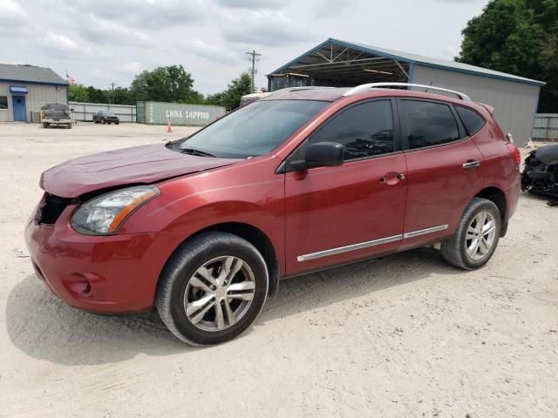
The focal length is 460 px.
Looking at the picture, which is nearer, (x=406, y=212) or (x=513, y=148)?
(x=406, y=212)

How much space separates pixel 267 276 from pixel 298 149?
93 cm

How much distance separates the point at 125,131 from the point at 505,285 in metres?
29.3

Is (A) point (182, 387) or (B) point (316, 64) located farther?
(B) point (316, 64)

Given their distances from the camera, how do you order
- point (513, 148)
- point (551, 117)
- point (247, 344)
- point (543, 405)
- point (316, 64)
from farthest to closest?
point (551, 117) > point (316, 64) > point (513, 148) > point (247, 344) > point (543, 405)

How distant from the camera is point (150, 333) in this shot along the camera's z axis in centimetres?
323

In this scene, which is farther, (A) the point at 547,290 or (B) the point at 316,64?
(B) the point at 316,64

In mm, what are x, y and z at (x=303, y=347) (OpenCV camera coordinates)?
(168, 936, 3090)

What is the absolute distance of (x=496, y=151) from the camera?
4555 millimetres

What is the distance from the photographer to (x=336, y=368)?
9.32ft

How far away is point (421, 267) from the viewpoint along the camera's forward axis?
4707 millimetres

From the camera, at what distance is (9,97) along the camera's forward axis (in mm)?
40531

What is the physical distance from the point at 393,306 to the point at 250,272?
1.38m

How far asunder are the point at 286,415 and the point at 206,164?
166 cm

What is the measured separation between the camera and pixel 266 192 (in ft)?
10.1

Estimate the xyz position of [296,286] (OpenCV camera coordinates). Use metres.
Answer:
(0.15, 0.70, 4.15)

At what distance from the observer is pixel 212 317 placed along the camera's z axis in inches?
121

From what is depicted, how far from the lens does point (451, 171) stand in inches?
162

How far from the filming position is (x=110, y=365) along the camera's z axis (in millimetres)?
2826

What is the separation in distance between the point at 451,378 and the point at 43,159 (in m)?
12.0

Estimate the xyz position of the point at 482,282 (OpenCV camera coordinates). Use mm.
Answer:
(1938, 701, 4340)

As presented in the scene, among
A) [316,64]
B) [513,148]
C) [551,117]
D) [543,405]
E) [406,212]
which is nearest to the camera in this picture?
[543,405]

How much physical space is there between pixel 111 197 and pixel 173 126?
144ft
